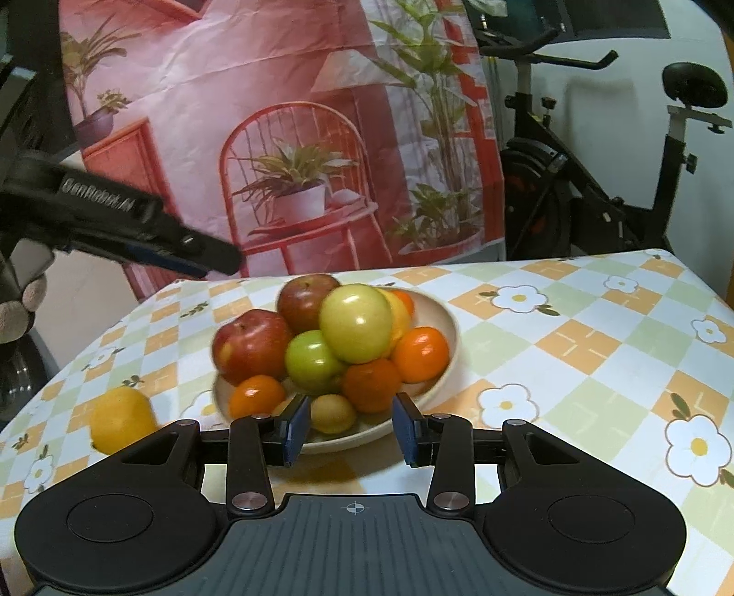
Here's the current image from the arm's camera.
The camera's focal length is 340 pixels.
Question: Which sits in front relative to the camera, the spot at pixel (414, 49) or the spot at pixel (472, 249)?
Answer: The spot at pixel (414, 49)

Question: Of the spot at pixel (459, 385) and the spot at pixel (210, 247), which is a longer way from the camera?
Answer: The spot at pixel (459, 385)

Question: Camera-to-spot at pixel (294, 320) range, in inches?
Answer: Approx. 11.0 in

